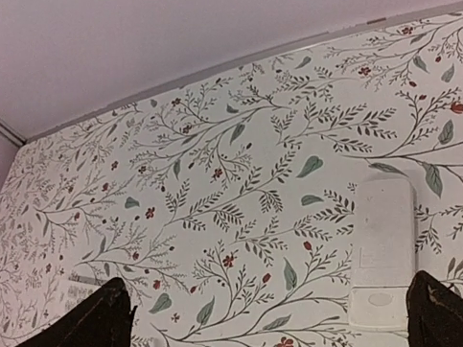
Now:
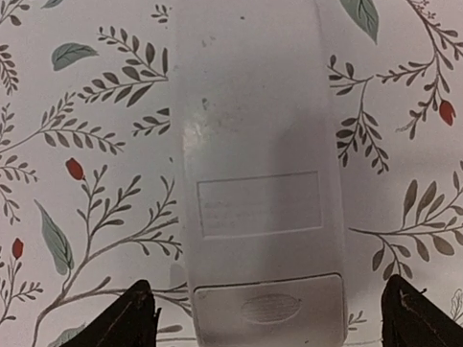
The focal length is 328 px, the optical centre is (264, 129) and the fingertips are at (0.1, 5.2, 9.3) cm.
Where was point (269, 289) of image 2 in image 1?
[381, 291]
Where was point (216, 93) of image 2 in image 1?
[370, 219]
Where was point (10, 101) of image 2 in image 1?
[277, 215]
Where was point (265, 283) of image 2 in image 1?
[379, 287]
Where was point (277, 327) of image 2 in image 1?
[381, 308]
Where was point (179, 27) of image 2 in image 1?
[358, 193]
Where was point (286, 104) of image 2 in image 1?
[395, 222]
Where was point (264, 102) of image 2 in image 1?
[387, 222]
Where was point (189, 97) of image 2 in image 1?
[361, 220]
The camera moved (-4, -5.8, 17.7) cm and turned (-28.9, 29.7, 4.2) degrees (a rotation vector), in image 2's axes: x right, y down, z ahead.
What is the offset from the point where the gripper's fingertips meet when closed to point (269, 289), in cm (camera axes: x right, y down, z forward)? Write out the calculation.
Match in image 1: (381, 291)
Lens distortion: too large to triangulate
Estimated depth ≈ 9.5 cm
Right of the camera ≈ 0.2 cm
Down from the camera ≈ 5.0 cm
Offset = (right, down, depth) - fingertips = (0.2, 5.0, 9.5) - (0.1, 5.2, 9.3) = (0.1, -0.2, 0.2) cm
Between the fingers? yes
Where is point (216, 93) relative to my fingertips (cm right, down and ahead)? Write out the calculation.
Match in image 1: (370, 219)
Lens distortion: too large to triangulate
Estimated depth ≈ 10.1 cm
Right of the camera = (x - centre x) * depth / focal length = (216 - 264) * 10.1 / 328 = -1.5 cm
Down from the camera = (y - centre y) * depth / focal length = (93 - 129) * 10.1 / 328 = -1.1 cm
Offset = (right, down, depth) - fingertips = (-1.5, -1.1, 10.1) - (0.1, 5.2, 9.3) = (-1.6, -6.3, 0.8) cm
Between the fingers? no
